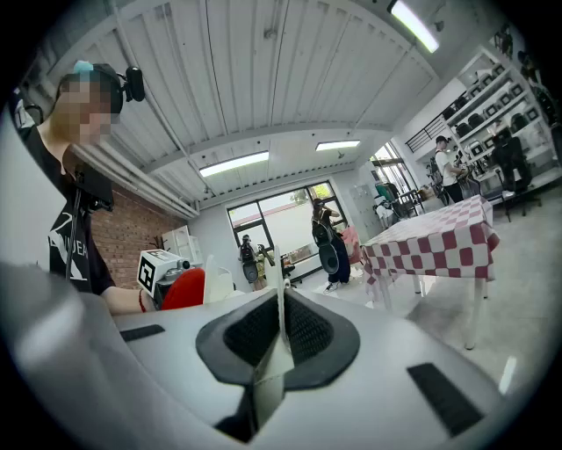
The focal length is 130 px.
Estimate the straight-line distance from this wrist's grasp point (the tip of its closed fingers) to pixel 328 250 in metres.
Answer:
2.036

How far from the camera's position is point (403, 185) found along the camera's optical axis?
4.741 m

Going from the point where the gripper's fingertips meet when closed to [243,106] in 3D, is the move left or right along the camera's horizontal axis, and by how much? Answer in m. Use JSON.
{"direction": "left", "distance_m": 0.530}

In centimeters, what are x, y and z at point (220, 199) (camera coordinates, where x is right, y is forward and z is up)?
(-172.3, 347.8, 67.3)

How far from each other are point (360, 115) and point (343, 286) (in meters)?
3.490

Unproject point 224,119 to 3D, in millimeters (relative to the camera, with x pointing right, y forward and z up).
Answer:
(-830, 1511, 1498)

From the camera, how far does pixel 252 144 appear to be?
2.205 meters

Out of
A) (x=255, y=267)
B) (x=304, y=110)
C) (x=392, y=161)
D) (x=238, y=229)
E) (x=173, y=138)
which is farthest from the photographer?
(x=392, y=161)

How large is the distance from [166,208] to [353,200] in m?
4.818

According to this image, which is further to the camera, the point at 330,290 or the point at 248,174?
the point at 248,174

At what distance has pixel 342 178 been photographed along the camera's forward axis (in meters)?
4.326

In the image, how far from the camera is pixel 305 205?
418.4 centimetres

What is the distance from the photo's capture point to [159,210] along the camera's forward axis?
2111 mm

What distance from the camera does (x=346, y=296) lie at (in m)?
1.710

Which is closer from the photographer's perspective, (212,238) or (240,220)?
(212,238)

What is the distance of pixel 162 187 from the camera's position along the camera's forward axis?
1772 millimetres

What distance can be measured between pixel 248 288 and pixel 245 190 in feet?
8.859

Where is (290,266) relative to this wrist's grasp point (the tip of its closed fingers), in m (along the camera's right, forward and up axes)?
(0.185, 2.894, -0.942)

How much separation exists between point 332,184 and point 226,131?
144.28 inches

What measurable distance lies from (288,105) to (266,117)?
39.1cm

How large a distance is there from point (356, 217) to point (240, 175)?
350.6 cm

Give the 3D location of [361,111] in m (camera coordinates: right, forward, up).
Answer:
(1.650, 2.030, 2.366)

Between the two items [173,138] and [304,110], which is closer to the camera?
[173,138]

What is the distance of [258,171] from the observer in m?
3.140

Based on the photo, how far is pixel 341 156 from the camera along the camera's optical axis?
2972mm

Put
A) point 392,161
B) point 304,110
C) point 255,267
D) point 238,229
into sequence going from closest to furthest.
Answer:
point 304,110 → point 255,267 → point 238,229 → point 392,161

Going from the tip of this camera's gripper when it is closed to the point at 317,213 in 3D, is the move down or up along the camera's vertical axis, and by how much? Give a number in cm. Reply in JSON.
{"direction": "up", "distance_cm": 23.6}
